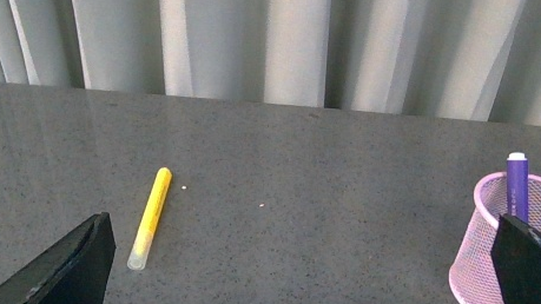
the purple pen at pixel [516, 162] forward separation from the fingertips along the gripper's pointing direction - 226 mm
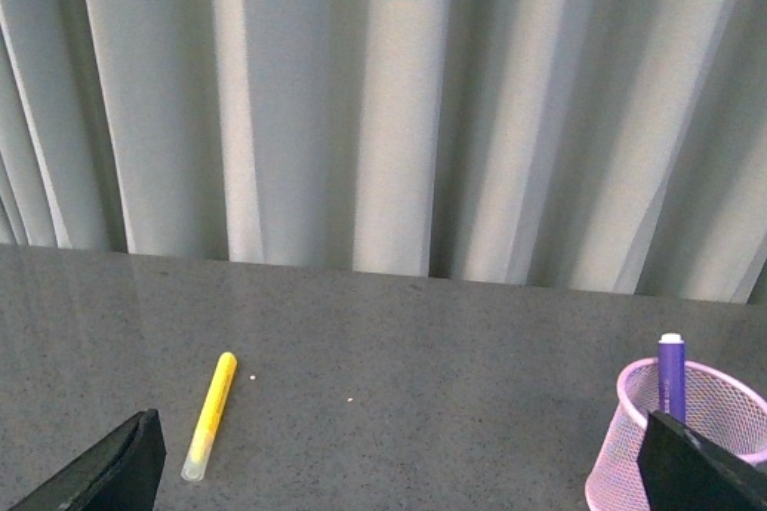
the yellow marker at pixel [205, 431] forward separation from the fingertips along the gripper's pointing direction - 253 mm
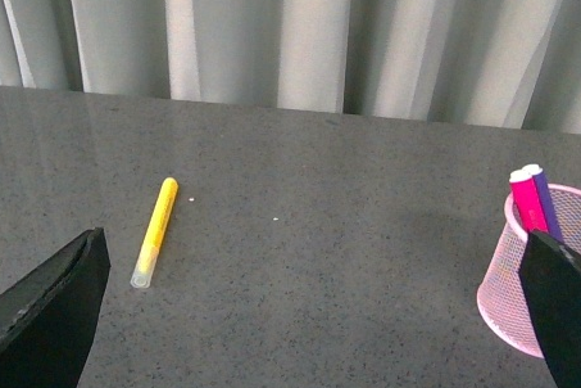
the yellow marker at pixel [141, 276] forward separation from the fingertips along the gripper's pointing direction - 228 mm
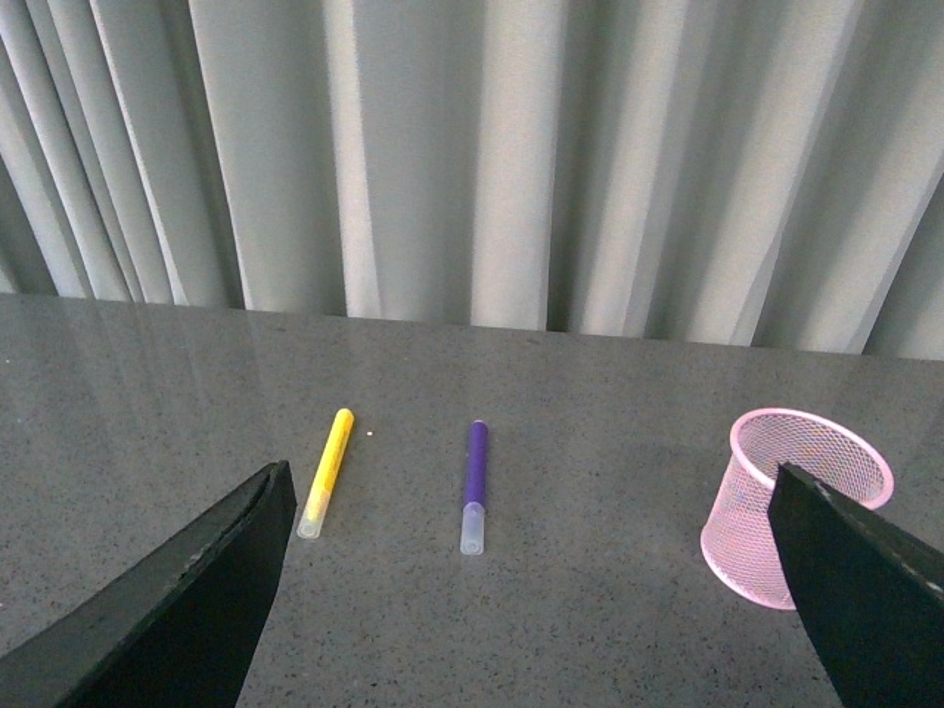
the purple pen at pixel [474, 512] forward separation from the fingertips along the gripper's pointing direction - 233 mm
